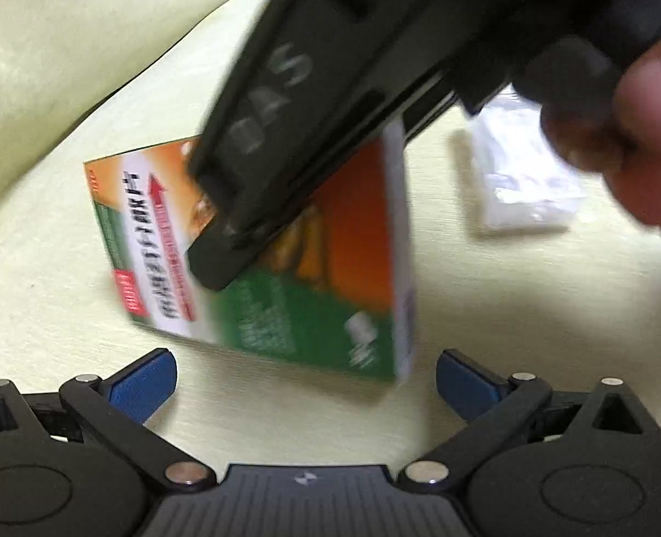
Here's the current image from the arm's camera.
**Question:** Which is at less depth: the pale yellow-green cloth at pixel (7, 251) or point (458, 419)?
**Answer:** point (458, 419)

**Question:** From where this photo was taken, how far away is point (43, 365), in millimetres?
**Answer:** 182 mm

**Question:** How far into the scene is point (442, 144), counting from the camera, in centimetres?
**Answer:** 23.9 cm

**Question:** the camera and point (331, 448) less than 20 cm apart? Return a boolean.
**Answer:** true

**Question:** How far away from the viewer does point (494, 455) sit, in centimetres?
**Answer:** 6.8 cm

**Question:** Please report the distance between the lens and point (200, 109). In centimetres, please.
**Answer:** 31.5 cm

